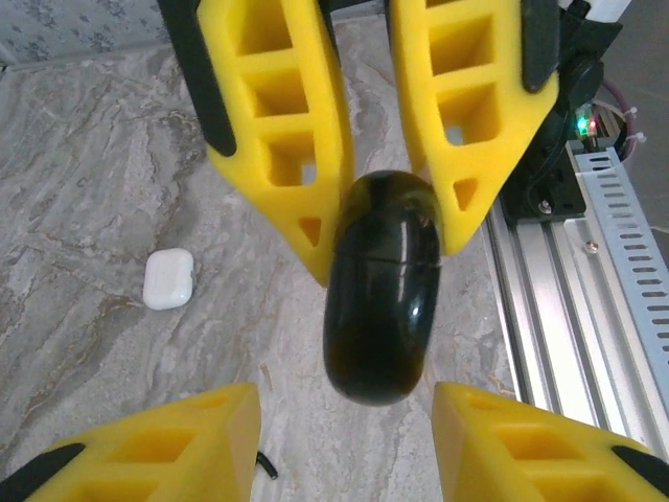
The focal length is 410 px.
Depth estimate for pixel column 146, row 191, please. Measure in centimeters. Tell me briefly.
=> Pixel column 146, row 191 sits 45.6 centimetres from the camera.
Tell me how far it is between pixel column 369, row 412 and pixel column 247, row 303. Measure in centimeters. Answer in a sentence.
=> Pixel column 369, row 412 and pixel column 247, row 303 are 14.5 centimetres apart.
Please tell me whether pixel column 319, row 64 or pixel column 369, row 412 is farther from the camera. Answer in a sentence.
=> When pixel column 319, row 64 and pixel column 369, row 412 are compared by camera distance, the farther is pixel column 369, row 412.
